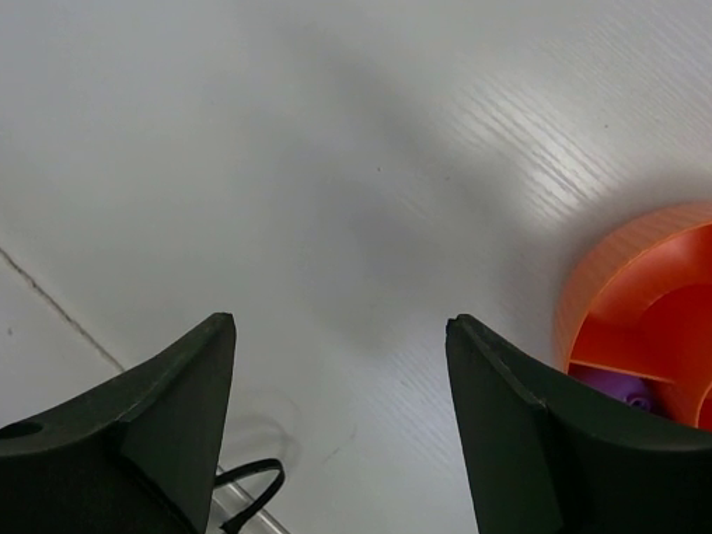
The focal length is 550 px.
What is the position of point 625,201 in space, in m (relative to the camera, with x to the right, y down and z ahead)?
(0.148, -0.036, 0.302)

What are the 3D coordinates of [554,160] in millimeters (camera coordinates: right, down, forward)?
(110, -59, 306)

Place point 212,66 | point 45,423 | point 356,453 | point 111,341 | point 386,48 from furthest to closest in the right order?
1. point 111,341
2. point 356,453
3. point 212,66
4. point 386,48
5. point 45,423

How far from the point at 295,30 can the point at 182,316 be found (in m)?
0.204

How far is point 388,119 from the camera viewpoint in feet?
1.065

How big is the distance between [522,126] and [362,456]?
230 millimetres

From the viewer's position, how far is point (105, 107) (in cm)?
36.9

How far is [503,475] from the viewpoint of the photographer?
0.330 ft

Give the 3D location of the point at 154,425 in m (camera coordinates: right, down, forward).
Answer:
(-0.032, 0.025, 0.088)

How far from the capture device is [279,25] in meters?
0.331

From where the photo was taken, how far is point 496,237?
1.055ft

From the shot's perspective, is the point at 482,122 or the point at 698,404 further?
the point at 482,122

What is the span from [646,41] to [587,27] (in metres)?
0.031

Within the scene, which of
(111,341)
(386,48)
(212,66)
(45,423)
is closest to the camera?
(45,423)

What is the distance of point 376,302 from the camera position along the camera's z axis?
34.6 centimetres

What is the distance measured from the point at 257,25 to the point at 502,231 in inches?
7.67

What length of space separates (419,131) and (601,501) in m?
0.280

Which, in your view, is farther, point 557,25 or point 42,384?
point 42,384

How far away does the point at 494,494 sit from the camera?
0.108 m

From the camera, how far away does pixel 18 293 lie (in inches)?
16.13

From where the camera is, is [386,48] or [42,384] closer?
[386,48]

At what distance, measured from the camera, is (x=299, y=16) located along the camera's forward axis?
1.071 feet

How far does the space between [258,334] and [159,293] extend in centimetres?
7.8
